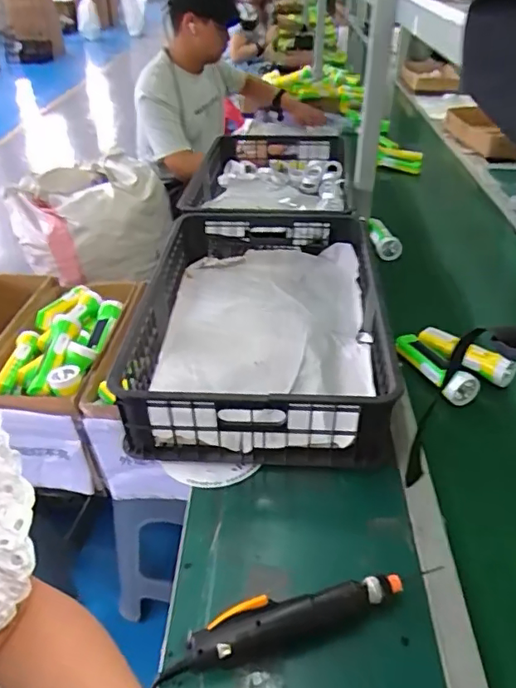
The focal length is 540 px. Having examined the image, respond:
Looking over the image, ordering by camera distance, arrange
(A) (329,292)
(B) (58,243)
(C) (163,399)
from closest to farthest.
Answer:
(C) (163,399)
(A) (329,292)
(B) (58,243)

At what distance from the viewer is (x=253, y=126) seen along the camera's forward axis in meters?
2.08

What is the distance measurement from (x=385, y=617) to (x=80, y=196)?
1.31m

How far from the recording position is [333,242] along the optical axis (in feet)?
3.80

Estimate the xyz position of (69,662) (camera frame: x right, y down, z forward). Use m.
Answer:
(-0.116, 0.196, 0.329)

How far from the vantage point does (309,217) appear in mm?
1152

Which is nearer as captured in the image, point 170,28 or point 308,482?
point 308,482

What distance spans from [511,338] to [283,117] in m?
1.79

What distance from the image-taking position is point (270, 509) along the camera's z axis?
0.74 m

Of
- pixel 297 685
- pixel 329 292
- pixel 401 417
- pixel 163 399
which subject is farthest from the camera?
pixel 329 292

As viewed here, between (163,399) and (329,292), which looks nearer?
(163,399)

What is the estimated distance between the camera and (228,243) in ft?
4.08

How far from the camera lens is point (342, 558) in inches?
26.85

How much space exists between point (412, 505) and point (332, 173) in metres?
1.06

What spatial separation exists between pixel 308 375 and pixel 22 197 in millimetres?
1107

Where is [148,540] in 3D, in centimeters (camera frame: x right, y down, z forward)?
(-28.8, 52.0, 141.5)

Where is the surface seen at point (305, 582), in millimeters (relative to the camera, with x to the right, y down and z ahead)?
(58, 290, 651)

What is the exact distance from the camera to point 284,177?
1.54 meters

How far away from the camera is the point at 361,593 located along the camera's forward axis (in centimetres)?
61.1

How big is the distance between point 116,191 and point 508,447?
1209mm

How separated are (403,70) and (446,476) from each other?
1.88 metres

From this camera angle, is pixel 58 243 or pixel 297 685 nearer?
pixel 297 685

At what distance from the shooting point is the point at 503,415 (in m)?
0.94
